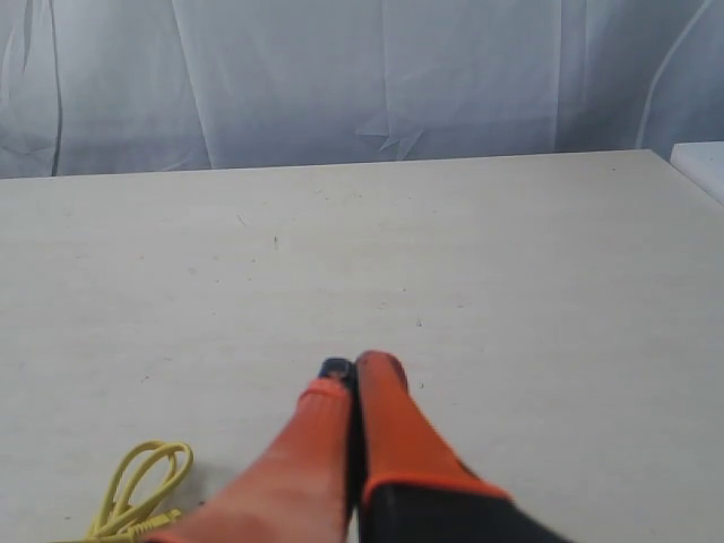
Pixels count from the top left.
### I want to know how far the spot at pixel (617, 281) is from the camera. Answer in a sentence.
The depth of the spot at pixel (617, 281) is 18.0 inches.

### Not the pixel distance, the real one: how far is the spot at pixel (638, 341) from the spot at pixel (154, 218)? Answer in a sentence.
Between the spot at pixel (638, 341) and the spot at pixel (154, 218), the distance is 18.2 inches.

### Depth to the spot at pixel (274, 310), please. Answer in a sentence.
In this image, the depth of the spot at pixel (274, 310) is roughly 17.4 inches.

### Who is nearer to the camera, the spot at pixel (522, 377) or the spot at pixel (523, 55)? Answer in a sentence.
Of the two, the spot at pixel (522, 377) and the spot at pixel (523, 55), the one nearest the camera is the spot at pixel (522, 377).

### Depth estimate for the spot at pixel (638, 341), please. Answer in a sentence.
The distance from the camera to the spot at pixel (638, 341) comes out to 15.6 inches.

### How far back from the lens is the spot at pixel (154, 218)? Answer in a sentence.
The distance from the camera to the spot at pixel (154, 218) is 23.1 inches.

